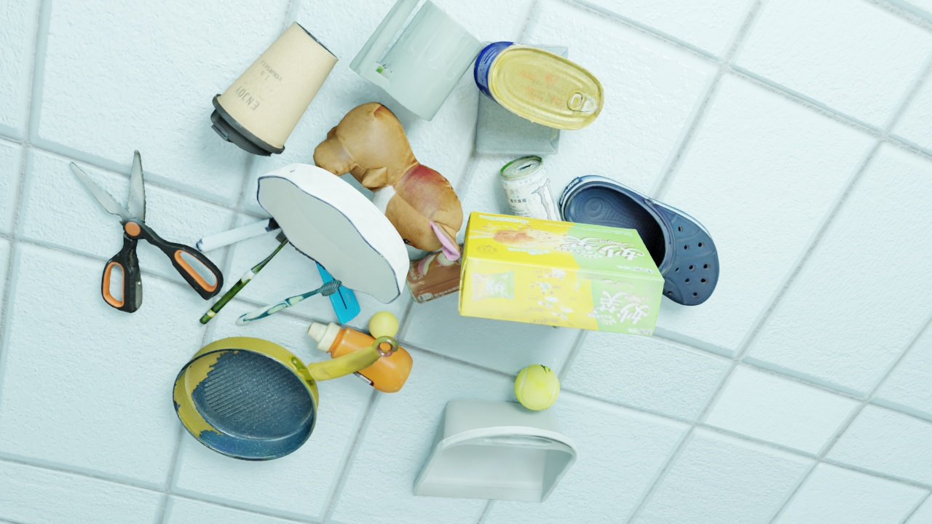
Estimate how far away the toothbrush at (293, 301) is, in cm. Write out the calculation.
Edge pixels: (237, 324), (341, 284)
Actual size parallel to the image plane ≈ 14.4 cm
Apparent size = √((341 - 237)² + (324 - 284)²) = 111 px
Focal length ≈ 670 px
Depth = focal length × actual size / apparent size = 670 × 14.4 / 111 = 86.9 cm
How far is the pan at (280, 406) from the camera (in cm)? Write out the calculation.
Edge pixels: (199, 351), (400, 350)
Actual size parallel to the image plane ≈ 26.9 cm
Apparent size = √((400 - 199)² + (351 - 350)²) = 201 px
Depth = focal length × actual size / apparent size = 670 × 26.9 / 201 = 89.7 cm
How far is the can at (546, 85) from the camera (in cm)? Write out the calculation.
Edge pixels: (475, 59), (600, 111)
Actual size parallel to the image plane ≈ 14.9 cm
Apparent size = √((600 - 475)² + (111 - 59)²) = 135 px
Depth = focal length × actual size / apparent size = 670 × 14.9 / 135 = 73.9 cm
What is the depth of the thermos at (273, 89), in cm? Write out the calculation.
Edge pixels: (314, 37), (224, 140)
Actual size parallel to the image plane ≈ 15.1 cm
Apparent size = √((314 - 224)² + (140 - 37)²) = 137 px
Depth = focal length × actual size / apparent size = 670 × 15.1 / 137 = 73.8 cm
